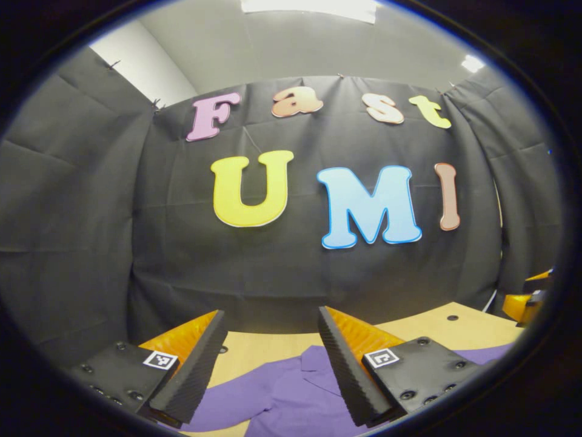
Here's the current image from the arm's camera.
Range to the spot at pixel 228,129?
It's about 901 millimeters away.

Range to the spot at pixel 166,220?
It's about 785 millimeters away.

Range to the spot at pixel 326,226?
It's about 700 millimeters away.

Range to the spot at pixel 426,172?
It's about 709 millimeters away.

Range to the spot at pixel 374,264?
It's about 645 millimeters away.

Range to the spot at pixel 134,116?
It's about 801 millimeters away.

